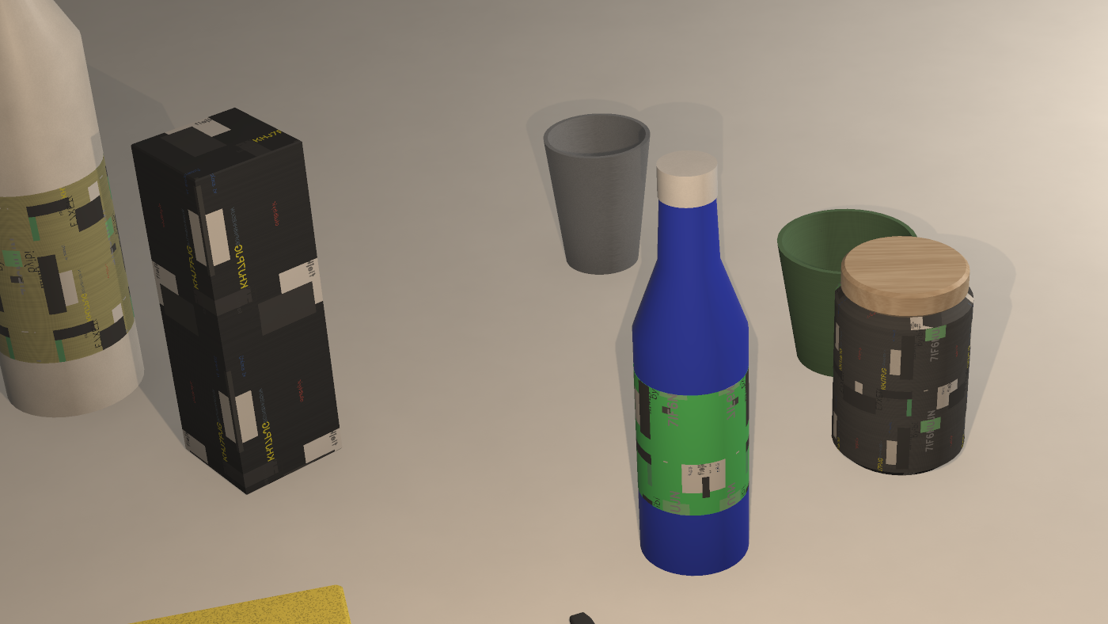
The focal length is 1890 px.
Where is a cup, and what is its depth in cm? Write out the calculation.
Pixel: (599, 188)
Edge pixels: (592, 114), (622, 271)
Size in pixels = sqrt((622 - 592)^2 + (271 - 114)^2) = 160 px
Actual size: about 11.1 cm
Distance = focal length * actual size / size in pixels = 1890 * 11.1 / 160 = 131.1 cm
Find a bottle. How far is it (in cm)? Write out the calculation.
Pixel: (691, 384)
Edge pixels: (633, 363), (748, 362)
Size in pixels = sqrt((748 - 633)^2 + (363 - 362)^2) = 115 px
Actual size: about 5.9 cm
Distance = focal length * actual size / size in pixels = 1890 * 5.9 / 115 = 97.0 cm
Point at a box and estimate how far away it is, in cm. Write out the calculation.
Pixel: (240, 295)
Edge pixels: (211, 116), (277, 479)
Size in pixels = sqrt((277 - 211)^2 + (479 - 116)^2) = 369 px
Actual size: about 21.6 cm
Distance = focal length * actual size / size in pixels = 1890 * 21.6 / 369 = 110.6 cm
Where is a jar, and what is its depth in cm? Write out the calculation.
Pixel: (901, 355)
Edge pixels: (899, 474), (905, 236)
Size in pixels = sqrt((905 - 899)^2 + (474 - 236)^2) = 238 px
Actual size: about 13.6 cm
Distance = focal length * actual size / size in pixels = 1890 * 13.6 / 238 = 108.0 cm
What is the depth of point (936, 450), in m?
1.07
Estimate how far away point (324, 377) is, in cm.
111.1
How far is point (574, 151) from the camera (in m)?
1.32
